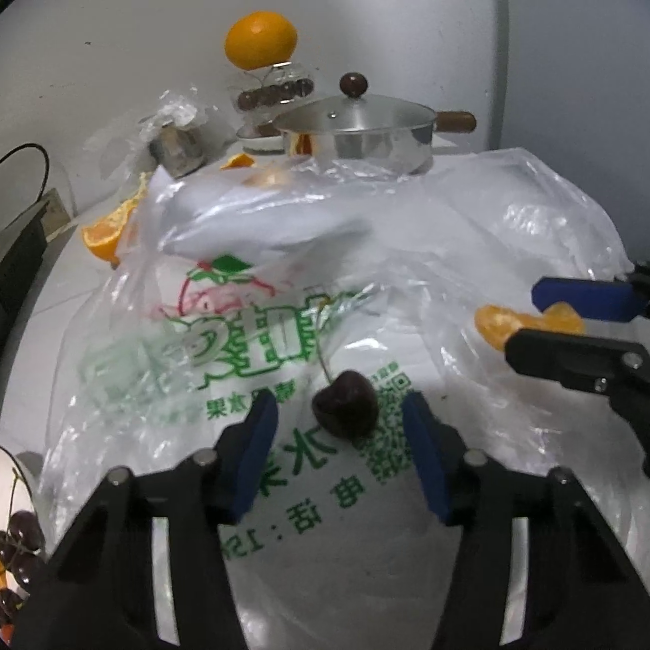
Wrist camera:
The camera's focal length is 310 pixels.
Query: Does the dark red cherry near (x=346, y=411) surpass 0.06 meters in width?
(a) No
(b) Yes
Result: a
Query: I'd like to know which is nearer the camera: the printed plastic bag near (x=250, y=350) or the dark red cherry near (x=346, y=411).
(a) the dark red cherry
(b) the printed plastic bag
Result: a
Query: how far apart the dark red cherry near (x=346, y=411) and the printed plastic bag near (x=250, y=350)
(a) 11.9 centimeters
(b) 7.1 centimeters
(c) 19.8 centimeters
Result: b
